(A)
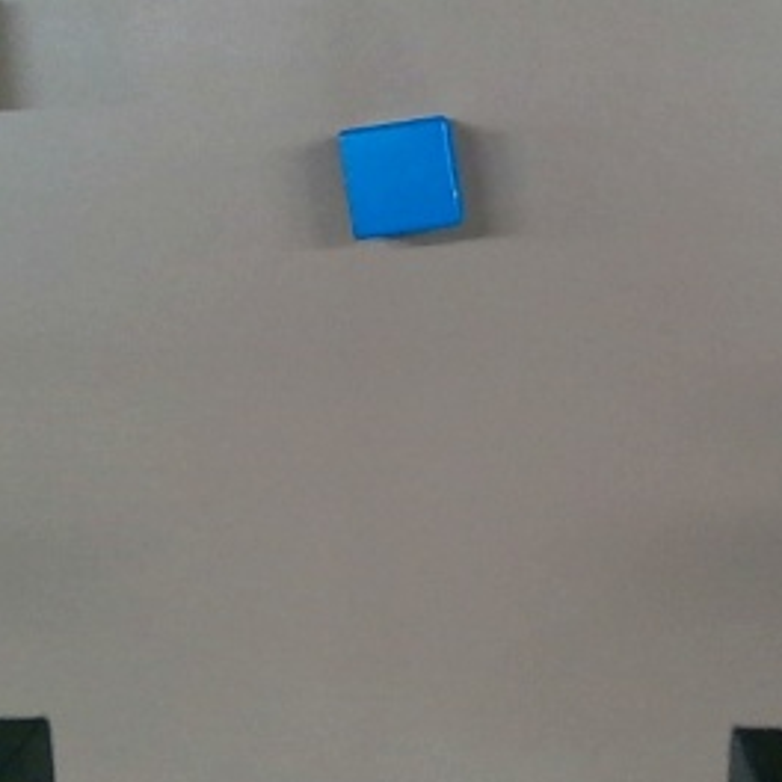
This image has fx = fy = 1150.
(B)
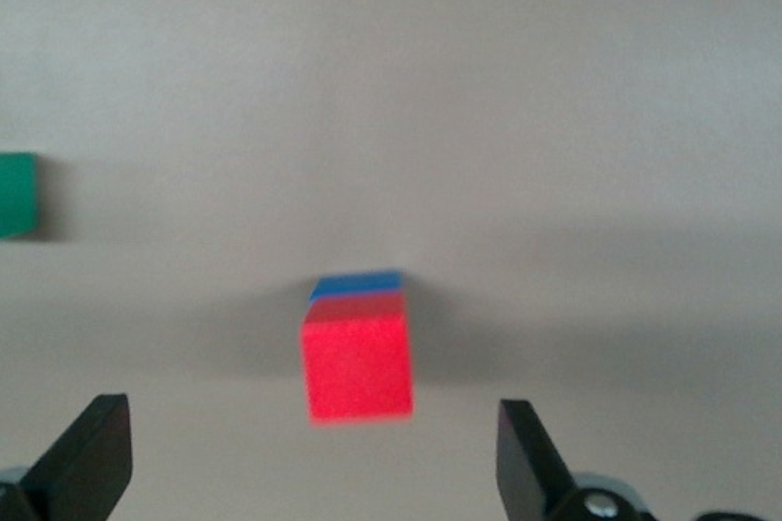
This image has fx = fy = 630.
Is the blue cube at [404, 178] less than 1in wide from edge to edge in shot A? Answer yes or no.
No.

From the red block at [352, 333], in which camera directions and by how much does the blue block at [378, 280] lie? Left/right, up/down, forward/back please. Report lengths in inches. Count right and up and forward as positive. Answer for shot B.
(0.5, 0.6, 2.8)

